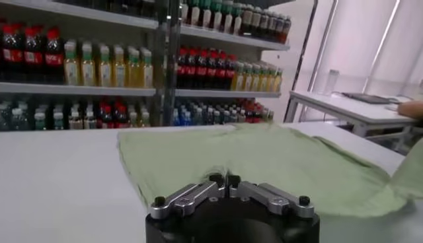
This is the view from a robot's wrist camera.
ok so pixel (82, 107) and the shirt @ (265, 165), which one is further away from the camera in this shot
Pixel (82, 107).

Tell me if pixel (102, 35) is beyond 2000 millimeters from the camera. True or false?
False.

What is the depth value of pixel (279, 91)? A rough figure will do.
Approximately 1692 millimeters.

